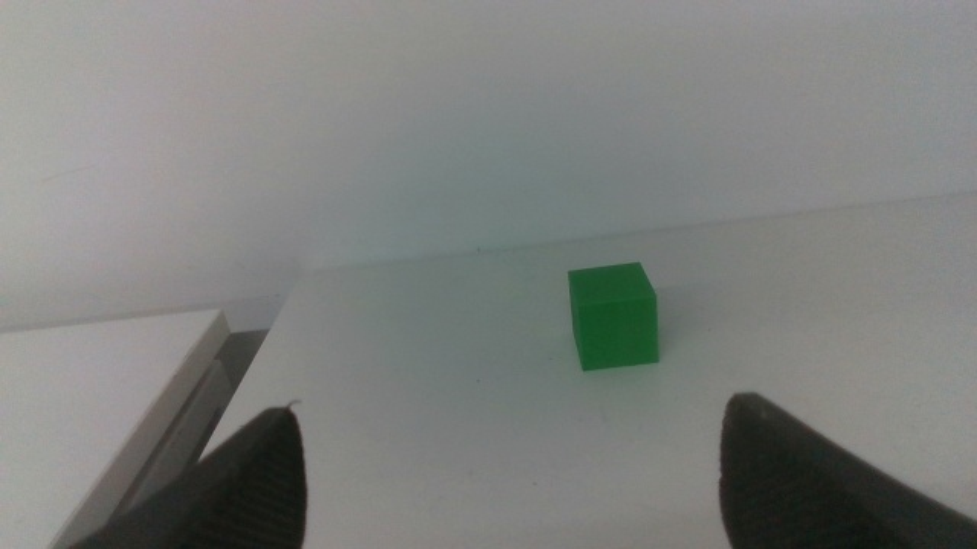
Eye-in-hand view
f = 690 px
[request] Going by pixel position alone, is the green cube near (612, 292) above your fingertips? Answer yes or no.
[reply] yes
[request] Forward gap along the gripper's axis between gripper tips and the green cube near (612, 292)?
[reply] 31.4 centimeters
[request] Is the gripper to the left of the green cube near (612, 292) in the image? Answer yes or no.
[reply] yes
